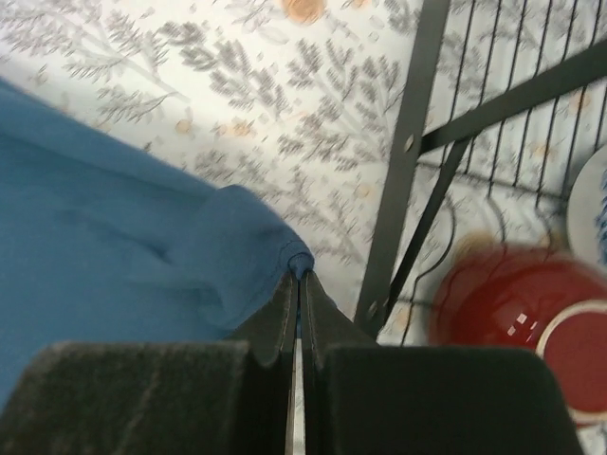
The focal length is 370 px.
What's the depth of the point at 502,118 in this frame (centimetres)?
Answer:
13.3 cm.
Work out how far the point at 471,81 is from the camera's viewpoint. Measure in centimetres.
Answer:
26.5 cm.
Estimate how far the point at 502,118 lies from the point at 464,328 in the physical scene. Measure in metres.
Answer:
0.128 m.
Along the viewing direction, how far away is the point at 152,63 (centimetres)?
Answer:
26.2 cm.
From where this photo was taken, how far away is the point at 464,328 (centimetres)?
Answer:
21.5 cm.
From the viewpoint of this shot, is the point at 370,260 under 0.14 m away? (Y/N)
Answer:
N.
